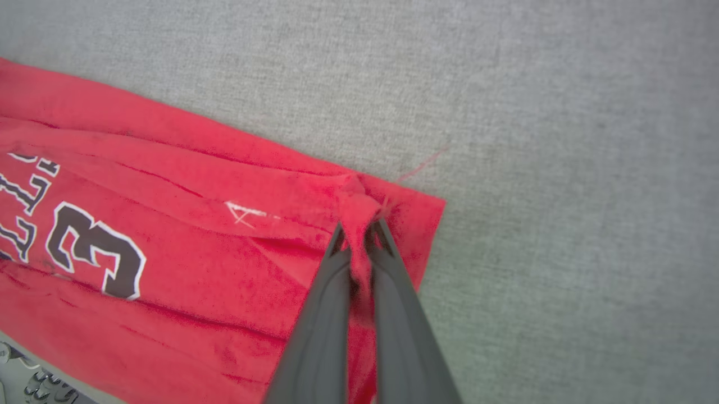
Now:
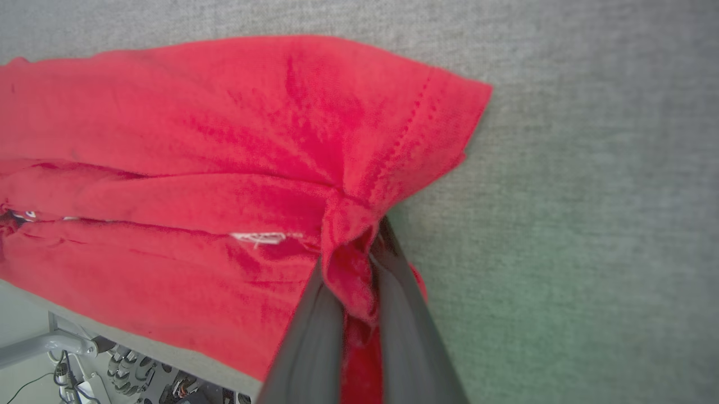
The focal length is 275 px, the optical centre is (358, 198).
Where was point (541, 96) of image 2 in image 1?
[450, 310]
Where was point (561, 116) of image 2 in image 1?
[460, 325]
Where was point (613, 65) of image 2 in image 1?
[493, 302]
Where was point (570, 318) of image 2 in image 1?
out of view
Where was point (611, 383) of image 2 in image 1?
out of view
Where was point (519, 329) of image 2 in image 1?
out of view
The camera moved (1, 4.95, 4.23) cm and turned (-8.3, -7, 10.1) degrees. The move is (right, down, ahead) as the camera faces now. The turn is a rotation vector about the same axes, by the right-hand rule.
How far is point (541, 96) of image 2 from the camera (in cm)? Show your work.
In image 1: (450, 310)
Lens distortion: small
Corrected for the turn = (450, 310) rotated by (8.3, 7, -10.1) degrees = (499, 250)
Parallax in y = 250 - 96 = 154 px
Pixels from centre = 250 - 198 = 52 px
Depth = (focal length * move down - pixels from centre * move ahead) / parallax = (275 * 4.95 - 52 * 4.23) / 154 = (1361.25 - 219.96) / 154 = 1141.29 / 154 = 7.4 cm
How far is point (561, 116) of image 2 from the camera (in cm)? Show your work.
In image 1: (460, 325)
Lens distortion: small
Corrected for the turn = (460, 325) rotated by (8.3, 7, -10.1) degrees = (512, 263)
Parallax in y = 263 - 116 = 147 px
Pixels from centre = 263 - 198 = 65 px
Depth = (focal length * move down - pixels from centre * move ahead) / parallax = (275 * 4.95 - 65 * 4.23) / 147 = (1361.25 - 274.95) / 147 = 1086.3 / 147 = 7.4 cm
